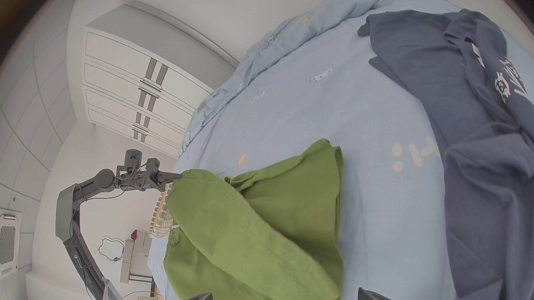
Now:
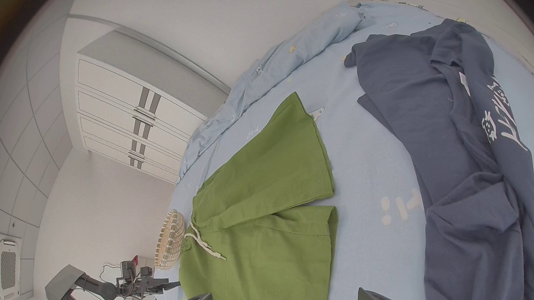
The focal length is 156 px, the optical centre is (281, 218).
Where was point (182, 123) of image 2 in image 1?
[188, 95]
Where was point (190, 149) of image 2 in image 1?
[195, 120]
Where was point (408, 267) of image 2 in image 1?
[425, 218]
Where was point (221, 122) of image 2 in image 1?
[228, 91]
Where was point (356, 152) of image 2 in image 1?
[366, 104]
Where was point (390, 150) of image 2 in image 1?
[402, 102]
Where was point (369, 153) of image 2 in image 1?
[379, 104]
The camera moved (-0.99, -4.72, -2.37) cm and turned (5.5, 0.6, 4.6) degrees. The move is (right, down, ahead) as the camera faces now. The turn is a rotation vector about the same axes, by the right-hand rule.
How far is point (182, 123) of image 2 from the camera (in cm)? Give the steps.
In image 1: (188, 95)
Lens distortion: too large to triangulate
Depth by eye ≈ 117.8 cm
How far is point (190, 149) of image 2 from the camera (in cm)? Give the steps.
In image 1: (195, 120)
Lens distortion: too large to triangulate
Depth by eye ≈ 91.2 cm
